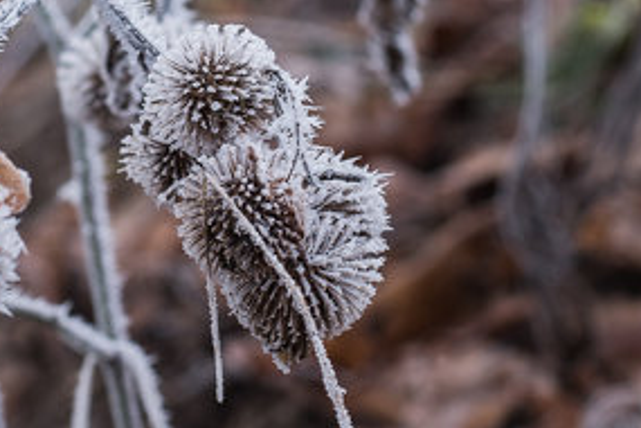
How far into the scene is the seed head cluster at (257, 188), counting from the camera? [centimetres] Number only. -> 29.0
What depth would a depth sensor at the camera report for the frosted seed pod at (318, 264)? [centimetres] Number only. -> 29.3
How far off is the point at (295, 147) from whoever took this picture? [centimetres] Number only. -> 29.4
